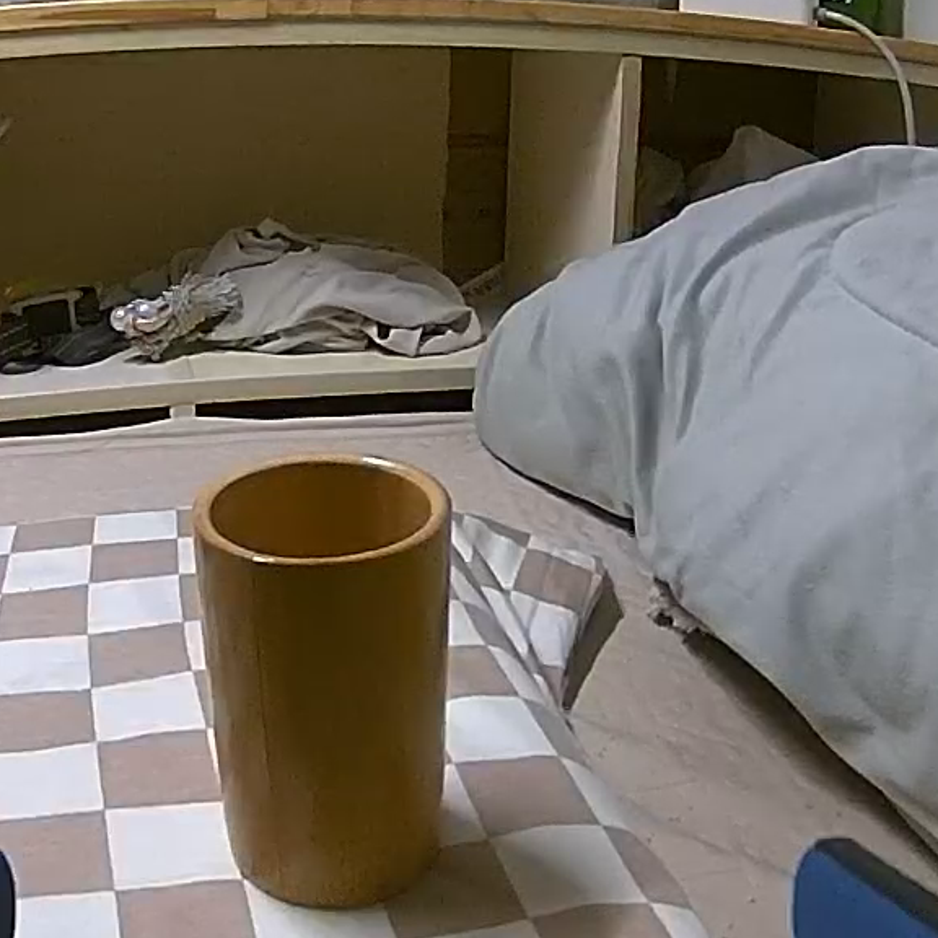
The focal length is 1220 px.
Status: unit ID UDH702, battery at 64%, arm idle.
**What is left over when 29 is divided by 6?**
The remainder is 5.

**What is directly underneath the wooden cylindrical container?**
A checked cloth

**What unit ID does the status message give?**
UDH702

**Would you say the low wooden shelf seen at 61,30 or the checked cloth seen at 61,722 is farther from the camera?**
The low wooden shelf.

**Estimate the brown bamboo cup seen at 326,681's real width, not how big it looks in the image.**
2.7 inches.

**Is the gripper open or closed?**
The gripper is open, with its blue tips far apart.

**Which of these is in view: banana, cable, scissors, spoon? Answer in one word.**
Cable

